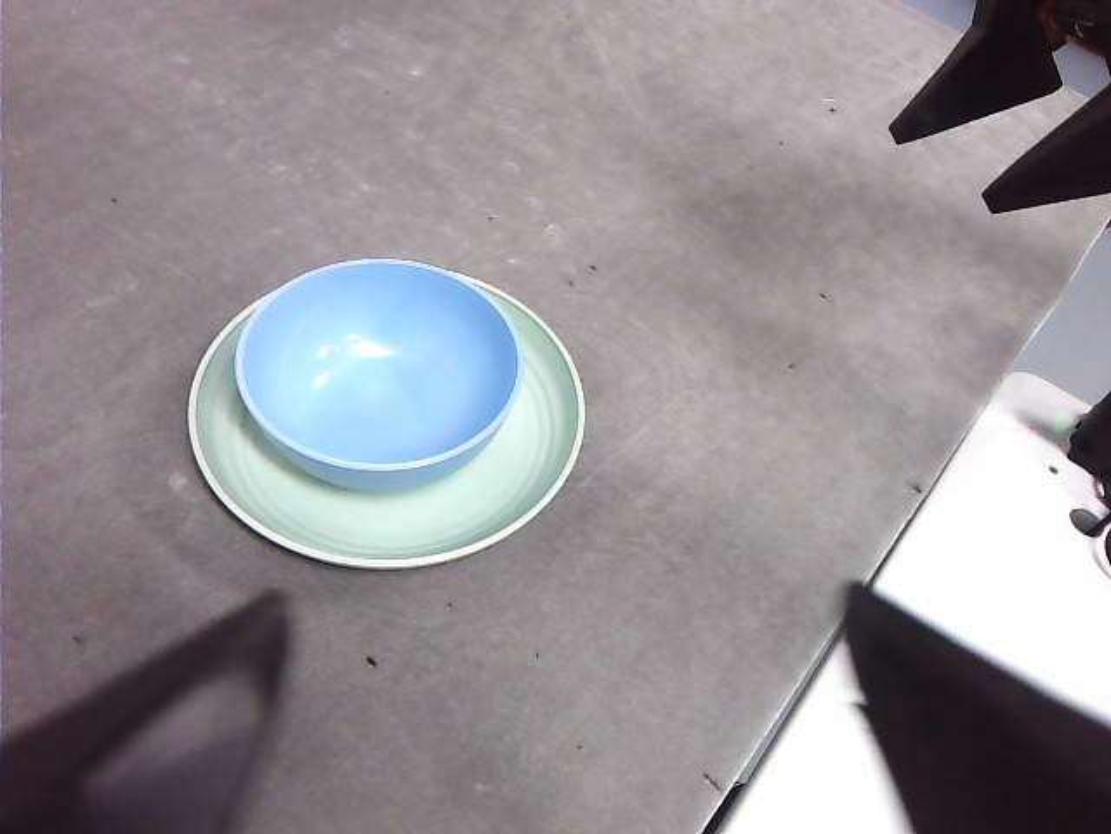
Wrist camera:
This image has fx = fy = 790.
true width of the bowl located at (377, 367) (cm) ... 13.6
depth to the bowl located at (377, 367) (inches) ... 17.4
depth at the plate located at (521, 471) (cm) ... 41.7
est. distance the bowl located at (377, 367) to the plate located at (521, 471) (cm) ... 10.3
